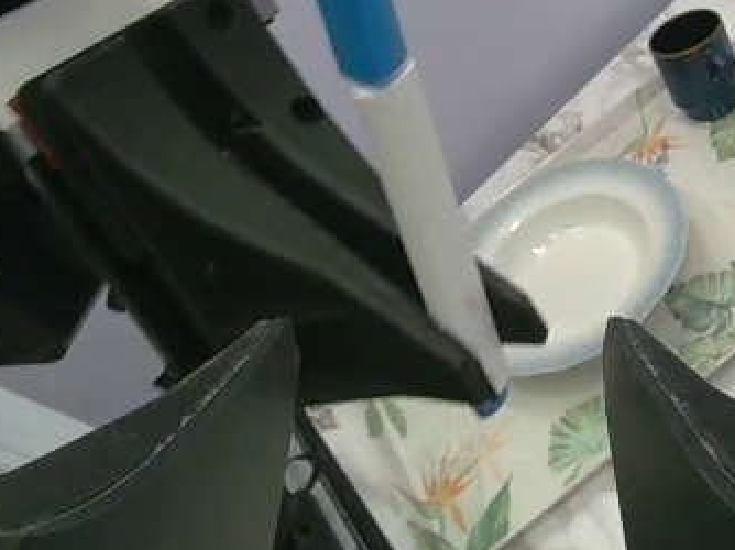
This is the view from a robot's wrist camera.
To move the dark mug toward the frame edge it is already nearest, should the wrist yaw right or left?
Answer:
left
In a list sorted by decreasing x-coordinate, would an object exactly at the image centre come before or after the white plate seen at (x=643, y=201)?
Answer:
after
